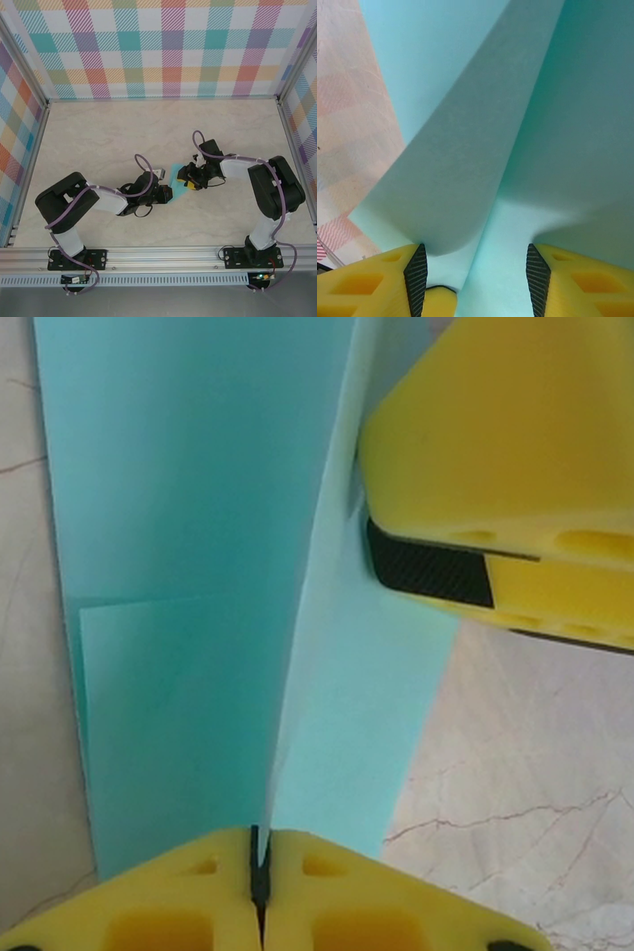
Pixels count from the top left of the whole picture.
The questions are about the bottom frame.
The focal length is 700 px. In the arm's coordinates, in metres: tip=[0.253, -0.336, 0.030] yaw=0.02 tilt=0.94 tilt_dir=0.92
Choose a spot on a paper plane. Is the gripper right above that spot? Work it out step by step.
Paper plane: pixel (178, 444)
Spot straight below the gripper: (207, 862)
Error right in the picture: about -0.009 m
Error up in the picture: about 0.063 m
Picture right, in the arm's axes = (cos(yaw), sin(yaw)) = (cos(0.02), sin(0.02)) = (1.000, 0.020)
Picture up, in the arm's axes = (-sin(yaw), cos(yaw)) = (-0.020, 1.000)
Move = error right * picture right + error up * picture up = -0.009 * (1.000, 0.020) + 0.063 * (-0.020, 1.000) = (-0.010, 0.063) m
New position = tip + move = (0.253, -0.336) + (-0.010, 0.063) = (0.243, -0.273) m
Length of the move = sqrt((-0.010)^2 + 0.063^2) = 0.064 m
Lined up (within 0.02 m)? 0.064 >= 0.02, so no
